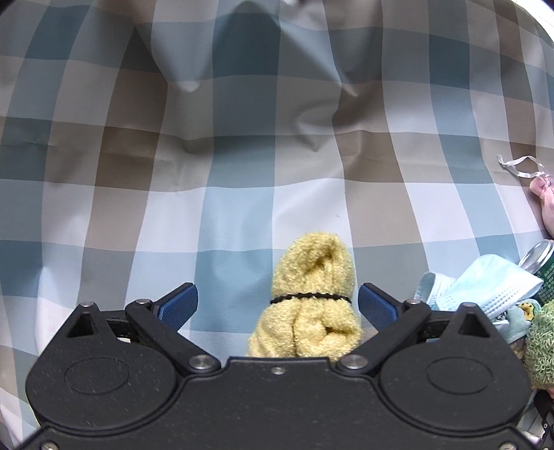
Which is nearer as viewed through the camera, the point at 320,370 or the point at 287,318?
the point at 320,370

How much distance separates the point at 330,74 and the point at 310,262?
0.623ft

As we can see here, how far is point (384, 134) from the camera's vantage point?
0.818 feet

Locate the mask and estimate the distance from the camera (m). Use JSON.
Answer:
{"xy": [484, 284], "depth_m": 0.112}

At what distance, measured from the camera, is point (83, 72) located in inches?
6.62

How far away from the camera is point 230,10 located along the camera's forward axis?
0.557 ft

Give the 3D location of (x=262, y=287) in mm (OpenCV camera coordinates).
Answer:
(-12, 45, 185)

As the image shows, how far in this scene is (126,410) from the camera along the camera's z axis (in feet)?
0.122

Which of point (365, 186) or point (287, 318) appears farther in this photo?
point (365, 186)

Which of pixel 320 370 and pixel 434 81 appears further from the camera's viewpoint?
pixel 434 81

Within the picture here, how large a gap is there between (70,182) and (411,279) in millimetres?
334

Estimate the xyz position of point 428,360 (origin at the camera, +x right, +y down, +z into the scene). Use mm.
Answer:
(39, 36, 53)

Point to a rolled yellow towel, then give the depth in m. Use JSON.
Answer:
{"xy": [311, 323], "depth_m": 0.128}

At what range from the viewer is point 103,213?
216 mm

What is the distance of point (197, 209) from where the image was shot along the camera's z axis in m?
0.224

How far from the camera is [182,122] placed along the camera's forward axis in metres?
0.233

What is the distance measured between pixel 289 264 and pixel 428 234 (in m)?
0.136

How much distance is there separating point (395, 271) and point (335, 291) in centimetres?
7.6

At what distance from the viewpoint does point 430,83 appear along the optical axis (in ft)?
0.763
